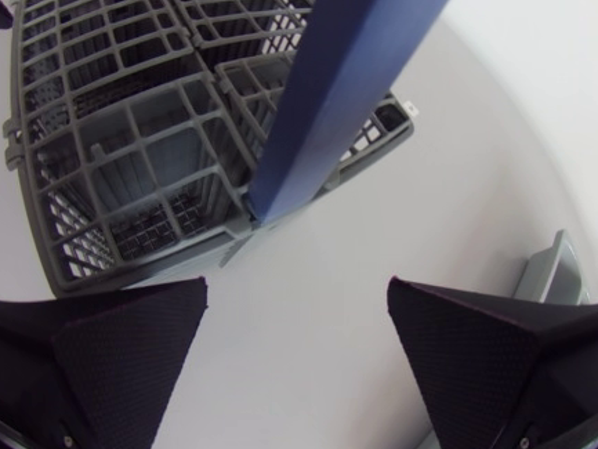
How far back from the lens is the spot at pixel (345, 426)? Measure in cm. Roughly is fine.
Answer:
About 20 centimeters.
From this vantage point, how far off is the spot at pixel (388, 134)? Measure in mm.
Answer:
About 120 millimeters.
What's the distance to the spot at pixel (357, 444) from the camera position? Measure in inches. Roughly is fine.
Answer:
About 8 inches.
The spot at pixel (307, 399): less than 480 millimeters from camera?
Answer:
Yes.
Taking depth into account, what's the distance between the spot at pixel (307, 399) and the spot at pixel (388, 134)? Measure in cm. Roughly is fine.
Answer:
About 18 centimeters.
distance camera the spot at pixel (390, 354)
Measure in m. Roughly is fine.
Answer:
About 0.23 meters.
